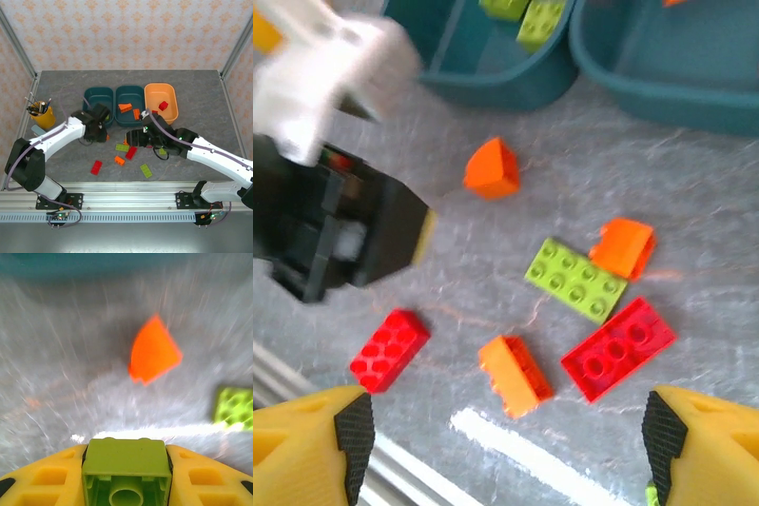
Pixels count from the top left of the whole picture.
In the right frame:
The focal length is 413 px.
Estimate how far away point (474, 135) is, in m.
0.343
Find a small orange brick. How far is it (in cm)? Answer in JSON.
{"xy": [514, 375], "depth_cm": 25.5}
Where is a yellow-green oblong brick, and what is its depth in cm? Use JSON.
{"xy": [576, 281], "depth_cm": 27.2}
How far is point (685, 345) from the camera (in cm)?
24.6
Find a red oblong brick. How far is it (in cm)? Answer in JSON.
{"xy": [618, 347], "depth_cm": 24.4}
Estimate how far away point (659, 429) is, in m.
0.085
